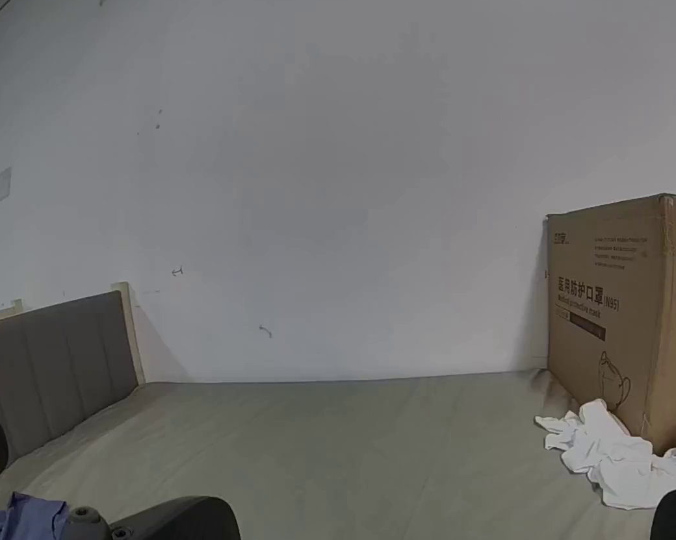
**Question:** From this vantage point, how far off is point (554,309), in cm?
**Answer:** 96.1cm.

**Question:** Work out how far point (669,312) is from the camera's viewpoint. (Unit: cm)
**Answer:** 41.3cm.

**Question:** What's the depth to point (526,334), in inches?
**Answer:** 41.0in.

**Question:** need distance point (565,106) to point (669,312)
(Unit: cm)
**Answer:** 83.7cm.

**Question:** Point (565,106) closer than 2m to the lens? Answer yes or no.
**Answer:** Yes.

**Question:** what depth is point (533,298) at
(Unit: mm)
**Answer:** 1029mm.

